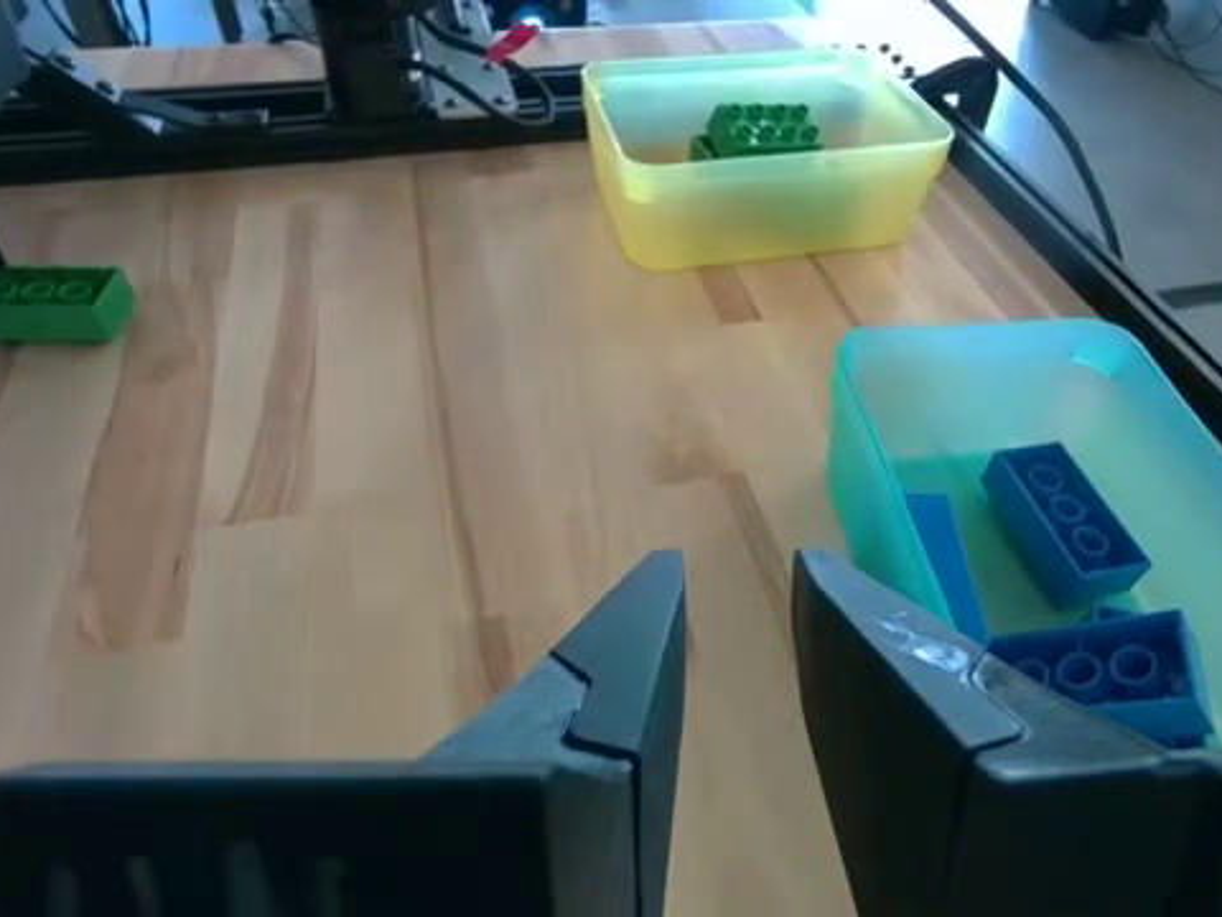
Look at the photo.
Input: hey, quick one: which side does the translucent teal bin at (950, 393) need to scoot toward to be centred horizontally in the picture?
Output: Left.
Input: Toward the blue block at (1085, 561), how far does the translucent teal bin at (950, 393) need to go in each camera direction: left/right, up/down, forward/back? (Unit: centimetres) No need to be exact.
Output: 4 cm right / 7 cm down / 4 cm back.
